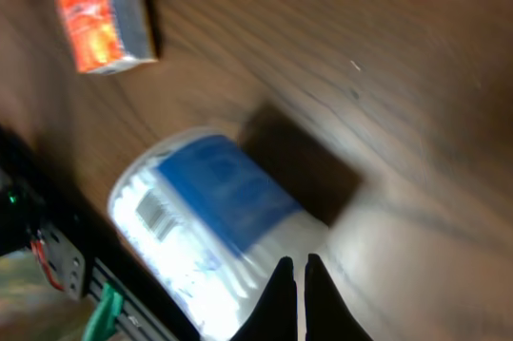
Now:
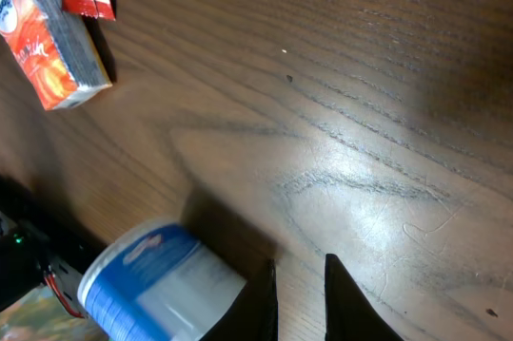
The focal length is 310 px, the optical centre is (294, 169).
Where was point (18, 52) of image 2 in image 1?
[69, 8]
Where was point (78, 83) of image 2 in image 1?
[125, 52]
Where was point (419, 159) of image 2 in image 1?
[473, 201]
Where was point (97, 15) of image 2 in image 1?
out of view
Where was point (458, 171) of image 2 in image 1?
[511, 221]
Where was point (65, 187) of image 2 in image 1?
[73, 153]
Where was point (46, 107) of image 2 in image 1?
[80, 70]
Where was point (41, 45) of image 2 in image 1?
[97, 6]
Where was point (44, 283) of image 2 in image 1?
[28, 248]
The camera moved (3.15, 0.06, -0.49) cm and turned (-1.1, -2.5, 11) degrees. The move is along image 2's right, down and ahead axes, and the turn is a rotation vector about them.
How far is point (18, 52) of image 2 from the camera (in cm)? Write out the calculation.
Same point in image 1: (69, 8)
Lens distortion: small
With the camera's turn undone = (69, 8) rotated by (1.1, 2.5, -11) degrees = (61, 49)
Disparity in x = 61 - 18 = 43 px
Pixels from centre = 61 - 294 = -233 px
Depth = (focal length * move right - pixels from centre * move ahead) / disparity = (310 * 3.15 - (-233) * (-0.49)) / 43 = (976.5 - 114.17) / 43 = 862.33 / 43 = 20.1 cm
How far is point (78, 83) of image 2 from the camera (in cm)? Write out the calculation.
Same point in image 1: (125, 52)
Lens distortion: small
With the camera's turn undone = (125, 52) rotated by (1.1, 2.5, -11) degrees = (122, 81)
Disparity in x = 122 - 78 = 44 px
Pixels from centre = 122 - 294 = -172 px
Depth = (focal length * move right - pixels from centre * move ahead) / disparity = (310 * 3.15 - (-172) * (-0.49)) / 44 = (976.5 - 84.28) / 44 = 892.22 / 44 = 20.3 cm
